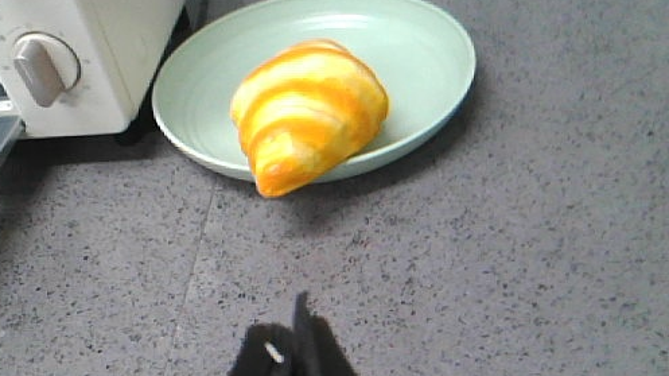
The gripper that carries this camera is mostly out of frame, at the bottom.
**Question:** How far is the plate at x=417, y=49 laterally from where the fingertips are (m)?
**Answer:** Right 0.09 meters

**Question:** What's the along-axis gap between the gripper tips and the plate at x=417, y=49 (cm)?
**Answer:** ~34 centimeters

